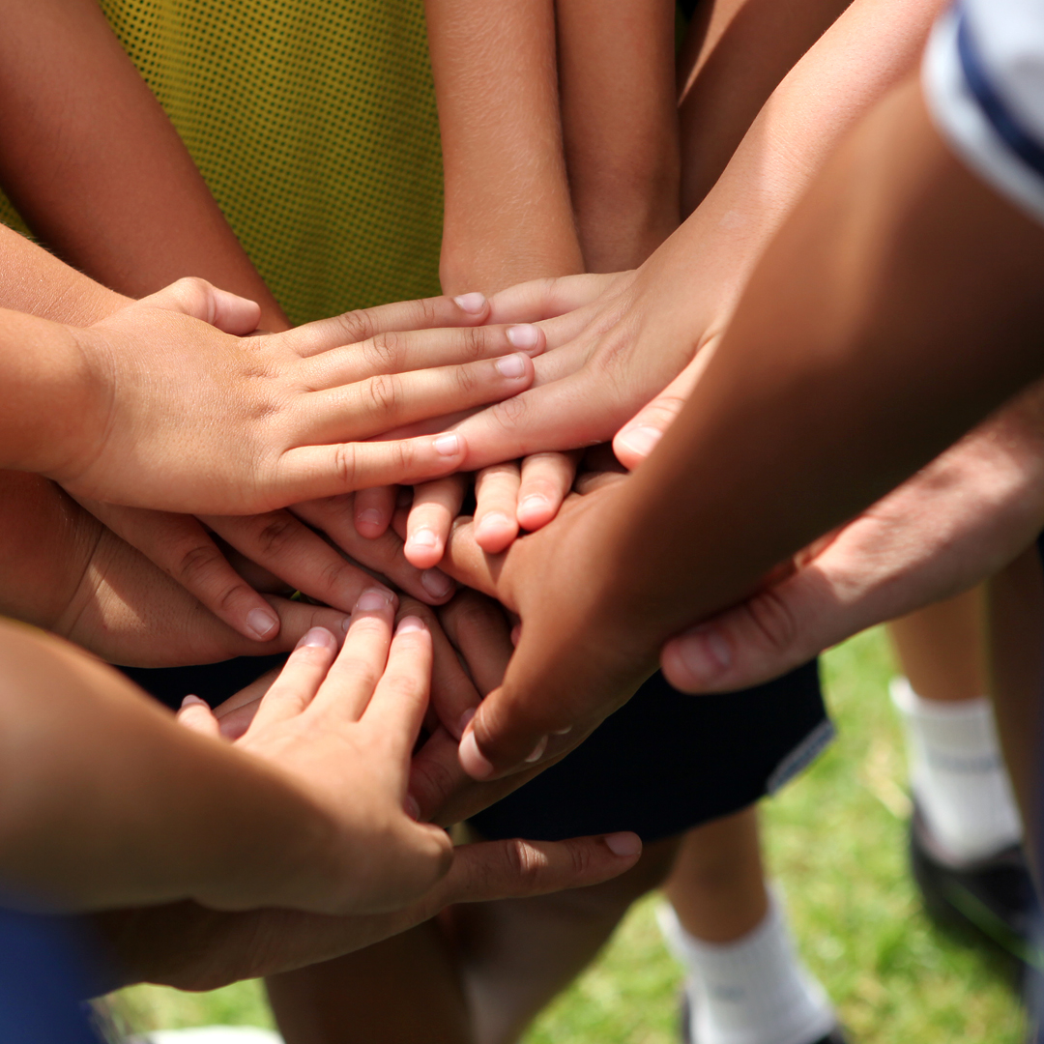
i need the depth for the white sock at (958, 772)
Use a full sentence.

In this image, the depth of the white sock at (958, 772) is roughly 1036 mm.

